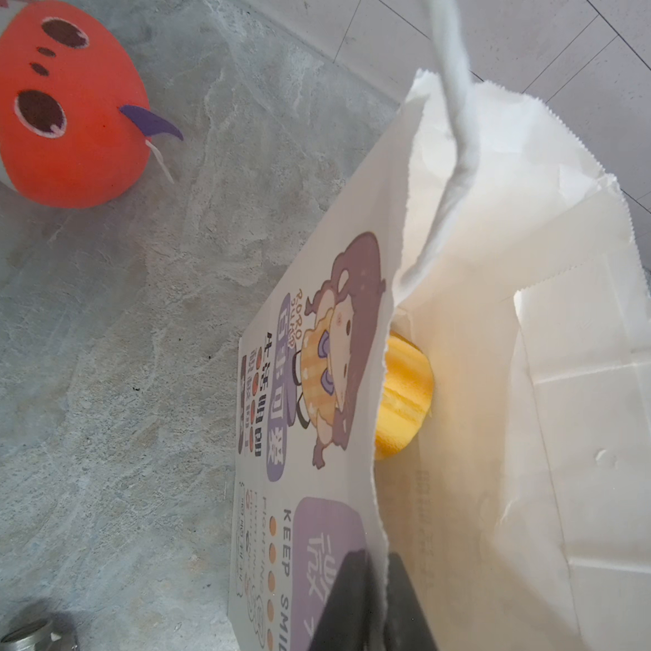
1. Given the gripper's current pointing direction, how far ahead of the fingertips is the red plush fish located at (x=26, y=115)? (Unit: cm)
Approximately 19.3 cm
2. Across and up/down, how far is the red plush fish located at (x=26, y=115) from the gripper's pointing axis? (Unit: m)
Left 0.198 m, up 0.106 m
